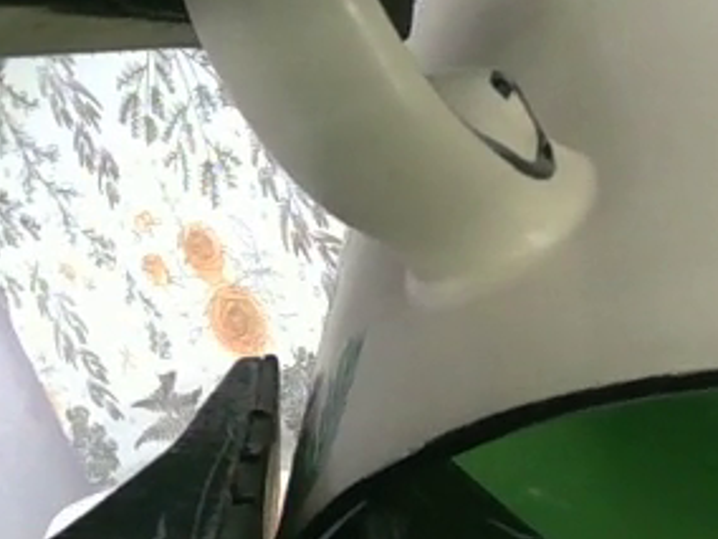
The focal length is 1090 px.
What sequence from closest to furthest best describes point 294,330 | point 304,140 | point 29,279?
point 304,140 < point 294,330 < point 29,279

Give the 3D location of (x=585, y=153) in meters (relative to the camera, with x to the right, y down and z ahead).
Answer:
(0.021, -0.011, 0.103)

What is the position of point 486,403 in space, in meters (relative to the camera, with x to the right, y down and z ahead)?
(0.010, 0.011, 0.089)

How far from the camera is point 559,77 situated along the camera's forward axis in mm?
113

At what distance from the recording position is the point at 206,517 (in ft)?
0.299

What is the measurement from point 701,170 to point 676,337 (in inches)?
0.77

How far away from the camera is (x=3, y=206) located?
25.22 inches

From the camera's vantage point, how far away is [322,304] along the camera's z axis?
20.96 inches

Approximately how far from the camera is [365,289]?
0.366 feet

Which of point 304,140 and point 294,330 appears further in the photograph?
point 294,330

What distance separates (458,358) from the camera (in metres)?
0.093

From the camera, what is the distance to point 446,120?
9.3 cm

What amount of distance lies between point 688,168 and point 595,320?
0.062 ft

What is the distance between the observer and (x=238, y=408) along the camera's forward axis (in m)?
0.122

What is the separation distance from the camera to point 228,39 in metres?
0.088

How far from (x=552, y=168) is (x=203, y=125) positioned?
45.2 centimetres

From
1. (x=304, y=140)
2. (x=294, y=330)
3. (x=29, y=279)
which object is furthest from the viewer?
(x=29, y=279)

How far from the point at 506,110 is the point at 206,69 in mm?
438

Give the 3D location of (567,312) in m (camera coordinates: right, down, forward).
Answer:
(0.017, 0.003, 0.089)

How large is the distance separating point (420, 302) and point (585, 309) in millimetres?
18
